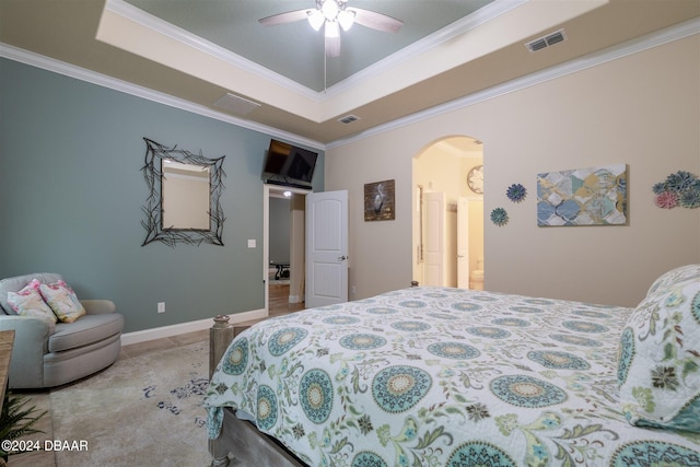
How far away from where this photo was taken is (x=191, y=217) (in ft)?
12.6

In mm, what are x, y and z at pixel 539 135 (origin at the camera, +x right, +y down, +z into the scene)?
(1935, -1004, 3148)

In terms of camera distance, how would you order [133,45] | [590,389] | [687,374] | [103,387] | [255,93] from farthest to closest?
1. [255,93]
2. [133,45]
3. [103,387]
4. [590,389]
5. [687,374]

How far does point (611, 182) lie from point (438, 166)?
10.1 ft

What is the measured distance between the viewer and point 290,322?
1.44m

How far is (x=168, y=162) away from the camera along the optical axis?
368 centimetres

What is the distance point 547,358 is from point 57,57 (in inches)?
172

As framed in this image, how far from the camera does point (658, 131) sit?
8.39 feet

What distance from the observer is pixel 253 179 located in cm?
445

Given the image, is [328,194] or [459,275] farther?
[459,275]

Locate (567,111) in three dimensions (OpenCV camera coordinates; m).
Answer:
(2.11, -1.19, 3.00)

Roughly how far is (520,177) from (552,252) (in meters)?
0.83

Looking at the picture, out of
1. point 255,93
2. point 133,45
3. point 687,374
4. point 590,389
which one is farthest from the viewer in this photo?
point 255,93

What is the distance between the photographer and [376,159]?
4652 millimetres

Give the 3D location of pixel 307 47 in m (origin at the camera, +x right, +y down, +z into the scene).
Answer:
(-0.44, -1.95, 3.25)

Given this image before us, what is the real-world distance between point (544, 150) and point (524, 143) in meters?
0.21

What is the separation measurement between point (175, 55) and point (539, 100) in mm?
3689

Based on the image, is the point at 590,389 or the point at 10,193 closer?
the point at 590,389

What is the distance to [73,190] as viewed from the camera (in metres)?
3.05

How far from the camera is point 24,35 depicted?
256 centimetres

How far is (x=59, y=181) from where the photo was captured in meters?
2.99

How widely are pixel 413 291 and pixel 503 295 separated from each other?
62cm

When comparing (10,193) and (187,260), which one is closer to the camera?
(10,193)
